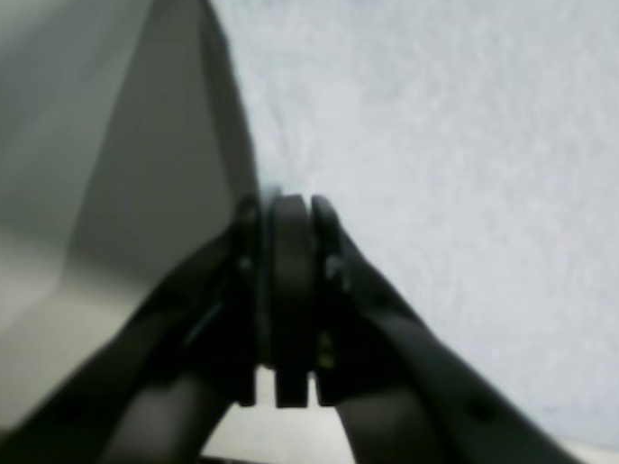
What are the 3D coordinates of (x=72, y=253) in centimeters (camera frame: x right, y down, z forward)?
(-9.0, 0.8, 18.0)

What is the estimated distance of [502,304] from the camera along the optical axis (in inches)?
7.70

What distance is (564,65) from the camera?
193 millimetres

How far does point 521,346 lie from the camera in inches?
7.85

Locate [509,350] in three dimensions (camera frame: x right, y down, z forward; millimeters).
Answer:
(78, 46, 198)

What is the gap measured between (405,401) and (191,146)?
0.150 metres

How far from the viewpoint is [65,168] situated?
0.593 feet

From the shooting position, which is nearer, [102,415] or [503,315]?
[102,415]

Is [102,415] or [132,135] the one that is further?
[132,135]

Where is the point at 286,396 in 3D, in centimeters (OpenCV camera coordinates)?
(-0.5, 3.3, 9.9)

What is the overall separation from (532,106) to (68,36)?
180 mm

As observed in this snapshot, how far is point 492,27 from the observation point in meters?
0.185

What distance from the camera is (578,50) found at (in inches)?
7.65

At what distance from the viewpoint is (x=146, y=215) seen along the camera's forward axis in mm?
188

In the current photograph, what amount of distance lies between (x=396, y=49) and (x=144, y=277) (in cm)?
12.6

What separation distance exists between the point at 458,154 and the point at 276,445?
5.42 inches

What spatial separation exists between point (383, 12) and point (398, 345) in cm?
13.8

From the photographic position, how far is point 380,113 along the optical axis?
17.7 cm

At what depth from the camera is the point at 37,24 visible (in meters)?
0.179

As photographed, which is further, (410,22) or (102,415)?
(410,22)

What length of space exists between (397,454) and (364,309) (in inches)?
0.87
